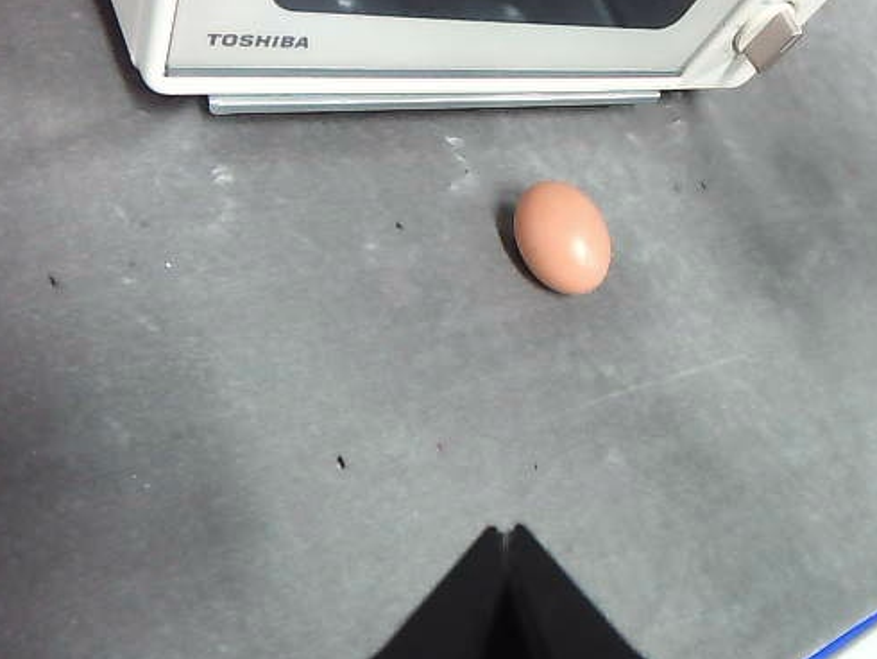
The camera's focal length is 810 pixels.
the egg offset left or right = right 0.9 inches
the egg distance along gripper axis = 11.0 inches
